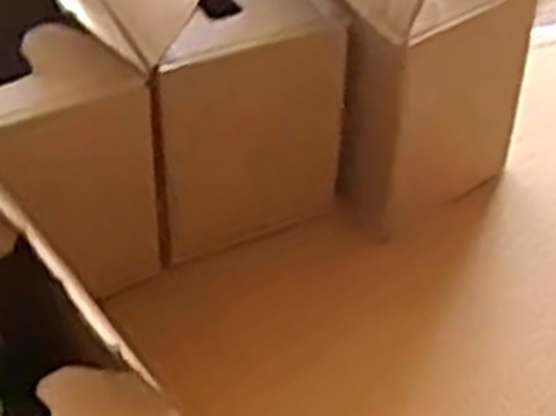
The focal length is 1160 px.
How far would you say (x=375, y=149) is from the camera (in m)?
0.765

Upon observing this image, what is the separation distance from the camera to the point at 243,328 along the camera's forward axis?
0.766 metres

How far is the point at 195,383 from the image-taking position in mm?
758

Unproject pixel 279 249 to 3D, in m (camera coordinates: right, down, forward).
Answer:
(0.001, 0.028, 0.770)

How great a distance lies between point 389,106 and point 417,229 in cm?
9.3

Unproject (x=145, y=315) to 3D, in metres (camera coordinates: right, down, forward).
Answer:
(-0.085, 0.069, 0.745)

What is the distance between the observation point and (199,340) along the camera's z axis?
2.482 feet

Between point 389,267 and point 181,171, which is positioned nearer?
point 389,267

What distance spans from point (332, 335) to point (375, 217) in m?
0.085

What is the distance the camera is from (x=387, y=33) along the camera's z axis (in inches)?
28.41

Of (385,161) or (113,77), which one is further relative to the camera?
(385,161)

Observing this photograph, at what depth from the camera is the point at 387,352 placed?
0.778 meters

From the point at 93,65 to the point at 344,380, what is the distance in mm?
270

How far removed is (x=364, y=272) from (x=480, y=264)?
0.085 meters

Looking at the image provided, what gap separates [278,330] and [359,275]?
0.066 m

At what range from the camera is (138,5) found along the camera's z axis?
0.706 meters

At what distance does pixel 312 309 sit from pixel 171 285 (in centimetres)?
9.6

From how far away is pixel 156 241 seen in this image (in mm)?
748

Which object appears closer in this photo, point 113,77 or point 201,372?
point 113,77

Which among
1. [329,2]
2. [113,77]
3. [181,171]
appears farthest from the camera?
[181,171]

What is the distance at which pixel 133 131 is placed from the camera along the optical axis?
2.249 feet

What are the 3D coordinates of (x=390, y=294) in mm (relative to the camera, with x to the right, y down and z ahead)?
(76, 58, 780)

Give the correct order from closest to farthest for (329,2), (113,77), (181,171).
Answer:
(113,77), (329,2), (181,171)
